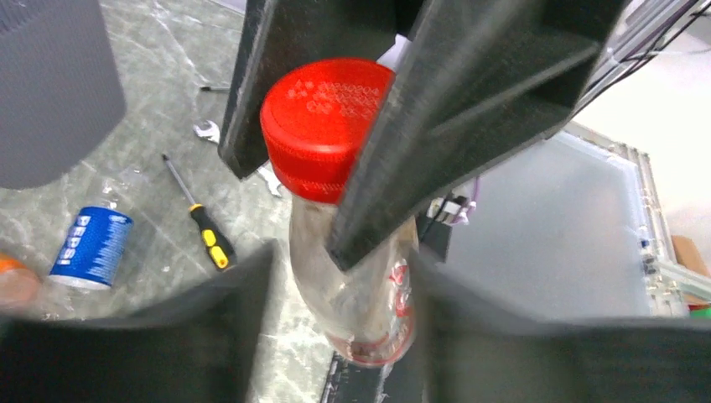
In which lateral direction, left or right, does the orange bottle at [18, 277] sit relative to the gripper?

left

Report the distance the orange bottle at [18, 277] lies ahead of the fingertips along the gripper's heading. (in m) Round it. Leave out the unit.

0.08

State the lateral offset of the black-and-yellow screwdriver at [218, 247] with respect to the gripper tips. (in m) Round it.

0.16 left

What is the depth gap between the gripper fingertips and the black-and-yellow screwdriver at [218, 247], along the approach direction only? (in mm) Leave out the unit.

151

